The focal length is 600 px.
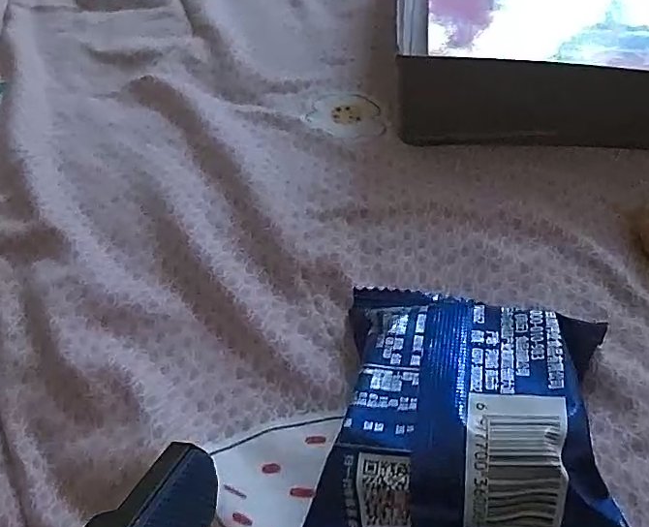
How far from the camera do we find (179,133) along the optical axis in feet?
0.740

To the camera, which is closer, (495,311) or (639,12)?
(495,311)

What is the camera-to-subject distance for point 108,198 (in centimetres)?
20.5

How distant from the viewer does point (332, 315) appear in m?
0.168

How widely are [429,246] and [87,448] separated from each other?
0.116 meters

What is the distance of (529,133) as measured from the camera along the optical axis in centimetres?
20.8

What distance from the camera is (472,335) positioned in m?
0.140

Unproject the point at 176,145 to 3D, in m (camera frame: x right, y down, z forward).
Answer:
(-0.058, -0.044, 0.221)

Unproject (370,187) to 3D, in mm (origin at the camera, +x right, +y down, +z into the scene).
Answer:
(15, -25, 200)

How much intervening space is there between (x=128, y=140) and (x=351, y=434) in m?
0.156

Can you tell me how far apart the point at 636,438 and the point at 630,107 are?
0.124 metres

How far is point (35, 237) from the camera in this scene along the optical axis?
19.4 cm

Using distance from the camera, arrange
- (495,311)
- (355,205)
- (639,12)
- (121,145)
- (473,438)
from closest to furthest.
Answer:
(473,438) < (495,311) < (355,205) < (121,145) < (639,12)

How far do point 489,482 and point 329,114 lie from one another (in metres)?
0.157

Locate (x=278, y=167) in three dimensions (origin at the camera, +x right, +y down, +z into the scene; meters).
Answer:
(-0.017, -0.033, 0.209)

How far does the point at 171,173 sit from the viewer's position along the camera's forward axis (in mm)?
211

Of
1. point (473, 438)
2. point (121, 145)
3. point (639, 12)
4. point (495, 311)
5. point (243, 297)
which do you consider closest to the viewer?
point (473, 438)

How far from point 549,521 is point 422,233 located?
0.323 feet

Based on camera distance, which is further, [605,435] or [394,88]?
[394,88]

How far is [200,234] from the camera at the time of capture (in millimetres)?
190

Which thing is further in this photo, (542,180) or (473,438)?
(542,180)

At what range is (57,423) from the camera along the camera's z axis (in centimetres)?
15.2

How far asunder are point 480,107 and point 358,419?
0.127 metres
